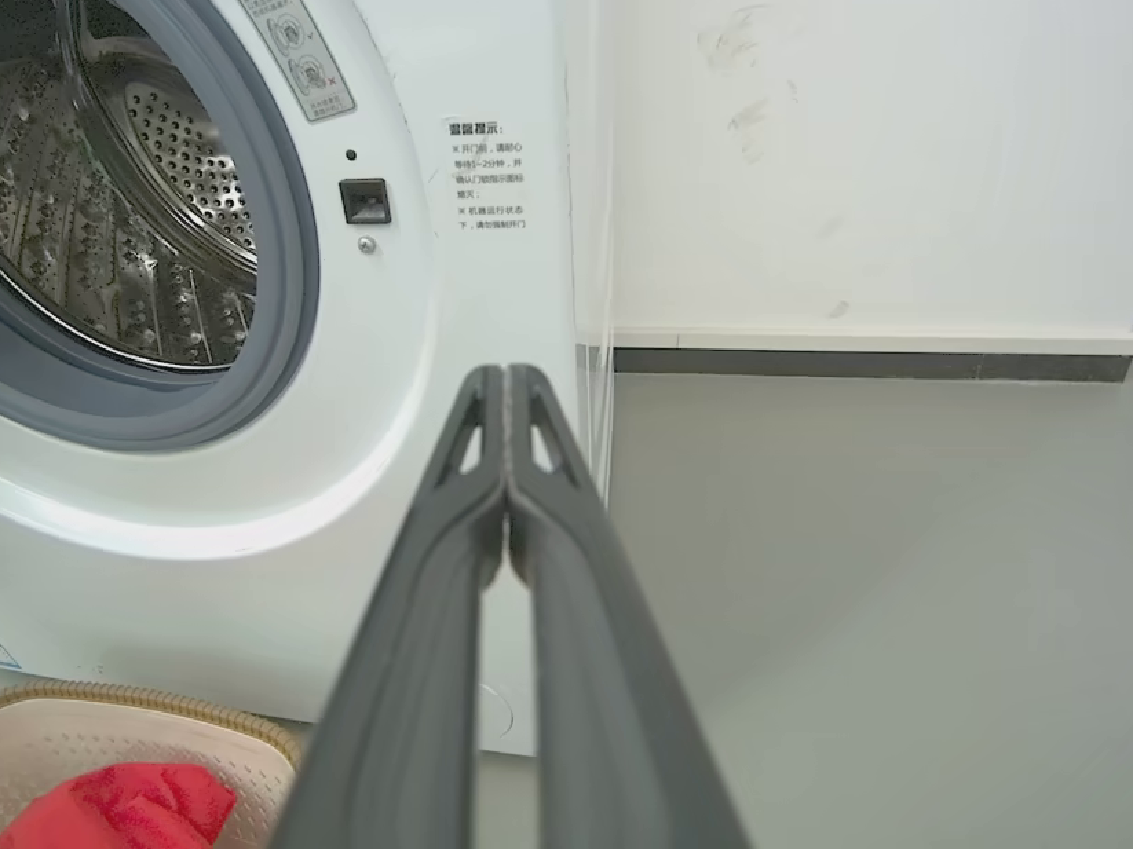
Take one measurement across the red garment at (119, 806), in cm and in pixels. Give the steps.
Real span ~ 13.7 cm
Edges: (28, 806), (233, 806)
Span in pixels = 233 - 28 = 205 px
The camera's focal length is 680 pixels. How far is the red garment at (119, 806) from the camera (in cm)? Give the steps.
Depth = focal length * real span / span in pixels = 680 * 13.7 / 205 = 45.4 cm
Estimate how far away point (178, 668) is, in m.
0.568
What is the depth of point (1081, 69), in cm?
73.0
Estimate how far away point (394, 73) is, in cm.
27.2
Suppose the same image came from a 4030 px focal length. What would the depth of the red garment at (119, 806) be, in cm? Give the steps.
Depth = focal length * real span / span in pixels = 4030 * 13.7 / 205 = 269.3 cm
